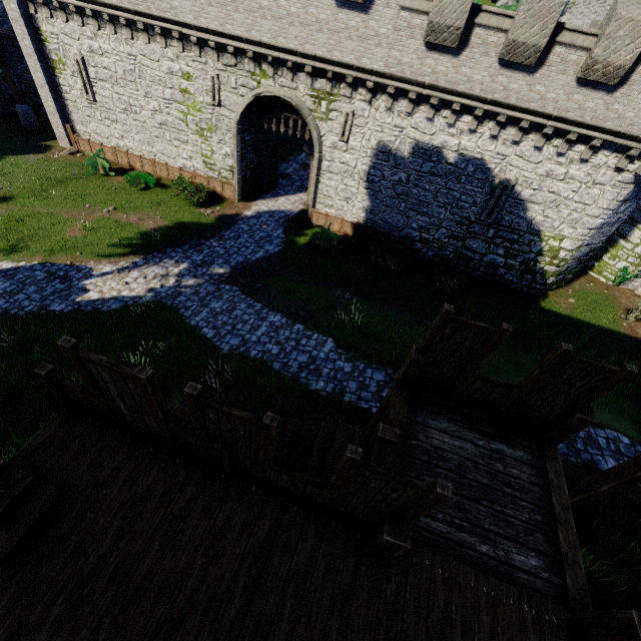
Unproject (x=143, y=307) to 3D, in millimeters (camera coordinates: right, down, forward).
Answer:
(-6981, -494, 12656)

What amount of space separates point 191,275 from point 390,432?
1302cm

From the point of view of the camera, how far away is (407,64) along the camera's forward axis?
13.6 metres

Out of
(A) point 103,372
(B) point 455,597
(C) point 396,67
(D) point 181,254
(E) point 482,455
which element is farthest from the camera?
(D) point 181,254

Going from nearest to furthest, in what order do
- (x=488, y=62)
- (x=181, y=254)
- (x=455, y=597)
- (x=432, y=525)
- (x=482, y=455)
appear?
(x=455, y=597) < (x=432, y=525) < (x=482, y=455) < (x=488, y=62) < (x=181, y=254)

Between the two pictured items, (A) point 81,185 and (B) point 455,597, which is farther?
(A) point 81,185

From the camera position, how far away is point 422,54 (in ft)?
43.6

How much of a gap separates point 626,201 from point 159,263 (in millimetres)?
22734

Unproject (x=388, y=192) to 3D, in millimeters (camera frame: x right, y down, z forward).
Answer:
(3771, -7122, 17875)

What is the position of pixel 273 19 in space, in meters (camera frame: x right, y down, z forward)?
(-2.04, -13.19, 14.05)

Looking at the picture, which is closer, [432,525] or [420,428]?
[432,525]

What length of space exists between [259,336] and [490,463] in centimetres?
898

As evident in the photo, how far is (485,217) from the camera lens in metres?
17.0

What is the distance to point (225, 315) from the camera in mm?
13617

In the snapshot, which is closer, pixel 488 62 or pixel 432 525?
pixel 432 525

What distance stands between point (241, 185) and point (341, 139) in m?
7.20

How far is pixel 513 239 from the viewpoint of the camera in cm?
1741

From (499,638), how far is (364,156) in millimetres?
18156

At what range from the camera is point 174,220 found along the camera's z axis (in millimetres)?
18562

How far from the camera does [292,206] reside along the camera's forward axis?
21.9 meters

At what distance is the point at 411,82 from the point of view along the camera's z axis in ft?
46.1

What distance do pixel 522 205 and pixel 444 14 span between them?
8988 millimetres

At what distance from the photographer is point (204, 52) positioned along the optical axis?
16.2 m
